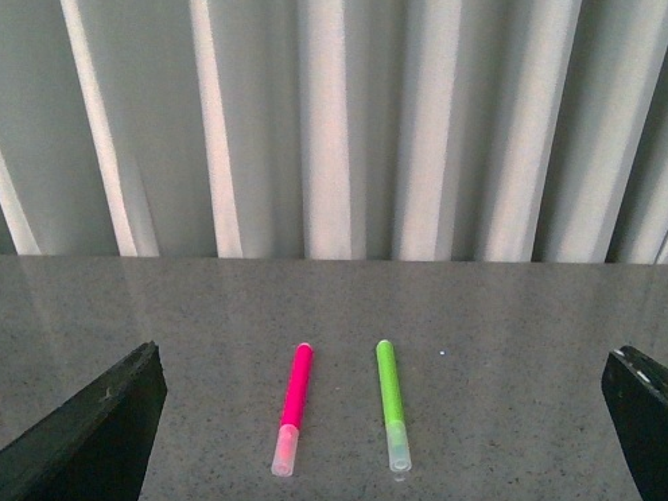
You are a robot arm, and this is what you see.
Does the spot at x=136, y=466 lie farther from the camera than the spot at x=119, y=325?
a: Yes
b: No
b
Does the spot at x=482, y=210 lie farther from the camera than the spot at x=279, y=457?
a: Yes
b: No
a
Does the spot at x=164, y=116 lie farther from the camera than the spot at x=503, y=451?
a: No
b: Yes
b
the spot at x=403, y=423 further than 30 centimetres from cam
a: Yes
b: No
a
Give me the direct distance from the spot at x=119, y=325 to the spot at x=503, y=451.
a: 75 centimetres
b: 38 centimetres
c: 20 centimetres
b
